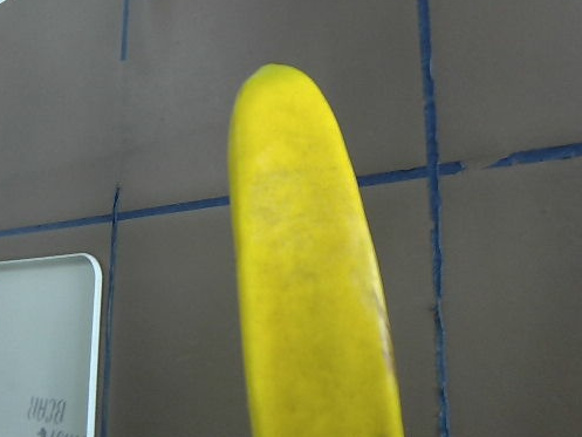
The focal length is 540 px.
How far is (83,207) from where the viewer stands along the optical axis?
70.5 centimetres

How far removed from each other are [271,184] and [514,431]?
0.341m

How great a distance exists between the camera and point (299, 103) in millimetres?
142

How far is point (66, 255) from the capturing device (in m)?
0.695

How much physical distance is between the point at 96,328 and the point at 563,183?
525mm

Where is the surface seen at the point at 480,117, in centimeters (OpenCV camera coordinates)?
(15.0, -7.9, 43.1)

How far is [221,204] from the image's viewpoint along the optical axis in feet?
1.875

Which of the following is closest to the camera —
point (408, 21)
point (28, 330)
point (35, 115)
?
point (408, 21)

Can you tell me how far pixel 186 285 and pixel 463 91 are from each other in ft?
1.104

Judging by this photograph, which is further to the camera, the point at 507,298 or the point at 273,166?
the point at 507,298

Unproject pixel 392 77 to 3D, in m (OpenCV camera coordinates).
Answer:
(0.089, -0.123, 0.479)

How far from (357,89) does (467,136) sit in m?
0.114

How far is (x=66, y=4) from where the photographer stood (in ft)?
2.617

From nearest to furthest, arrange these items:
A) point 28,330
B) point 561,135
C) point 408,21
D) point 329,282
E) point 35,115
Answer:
point 329,282 < point 561,135 < point 408,21 < point 28,330 < point 35,115

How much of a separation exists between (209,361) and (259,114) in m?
0.450

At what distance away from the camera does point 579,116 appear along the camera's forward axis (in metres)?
0.391

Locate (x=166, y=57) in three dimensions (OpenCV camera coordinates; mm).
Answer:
(-150, -193, 653)

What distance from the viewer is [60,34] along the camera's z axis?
796 mm

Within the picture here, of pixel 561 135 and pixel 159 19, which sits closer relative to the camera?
pixel 561 135

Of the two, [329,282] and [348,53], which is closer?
[329,282]

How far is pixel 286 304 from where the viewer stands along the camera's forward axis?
0.389ft

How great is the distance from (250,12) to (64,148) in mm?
338

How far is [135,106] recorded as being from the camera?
0.675 metres
